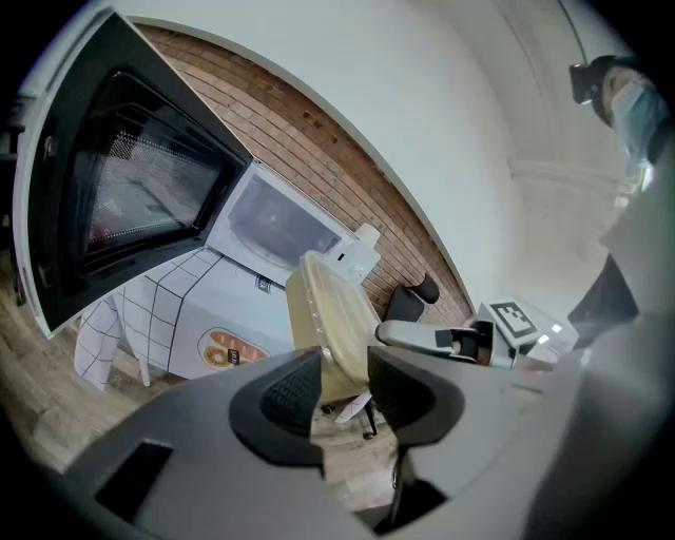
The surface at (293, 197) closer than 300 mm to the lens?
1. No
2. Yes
1. No
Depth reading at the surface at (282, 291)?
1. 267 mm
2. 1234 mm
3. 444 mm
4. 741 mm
3. 444 mm
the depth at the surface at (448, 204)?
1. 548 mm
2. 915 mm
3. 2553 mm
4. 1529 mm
2. 915 mm
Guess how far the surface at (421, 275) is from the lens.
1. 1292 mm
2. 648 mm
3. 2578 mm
1. 1292 mm
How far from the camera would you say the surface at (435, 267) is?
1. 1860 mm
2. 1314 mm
2. 1314 mm
